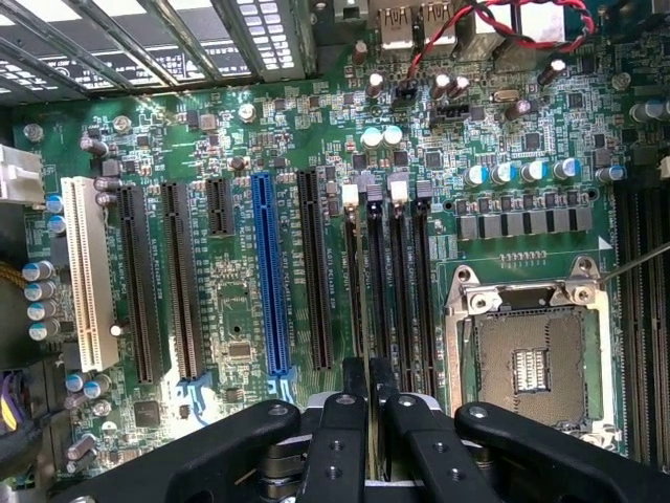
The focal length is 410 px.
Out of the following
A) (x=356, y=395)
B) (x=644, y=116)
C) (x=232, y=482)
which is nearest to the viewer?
(x=232, y=482)

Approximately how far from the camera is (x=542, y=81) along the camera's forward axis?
0.18 meters

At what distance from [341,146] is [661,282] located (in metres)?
0.16

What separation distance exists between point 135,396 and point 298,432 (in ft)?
0.42

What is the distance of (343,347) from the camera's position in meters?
0.19

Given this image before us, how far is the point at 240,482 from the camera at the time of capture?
0.311 feet

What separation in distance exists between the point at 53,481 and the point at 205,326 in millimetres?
104

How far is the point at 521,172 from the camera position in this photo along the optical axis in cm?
18.8

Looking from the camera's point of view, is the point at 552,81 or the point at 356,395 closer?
the point at 356,395

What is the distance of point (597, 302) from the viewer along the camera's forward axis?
0.622 ft

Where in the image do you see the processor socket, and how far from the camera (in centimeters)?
(529, 362), 19.1 centimeters

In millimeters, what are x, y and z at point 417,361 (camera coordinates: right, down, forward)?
(39, 49, 191)

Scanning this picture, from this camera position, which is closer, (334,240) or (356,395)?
(356,395)

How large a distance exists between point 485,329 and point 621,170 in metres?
0.09

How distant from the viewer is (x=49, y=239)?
19.3 cm

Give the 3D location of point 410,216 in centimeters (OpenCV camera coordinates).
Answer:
(3.5, -1.8, 18.8)

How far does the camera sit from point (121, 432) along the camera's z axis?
0.649 ft

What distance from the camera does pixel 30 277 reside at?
186 mm
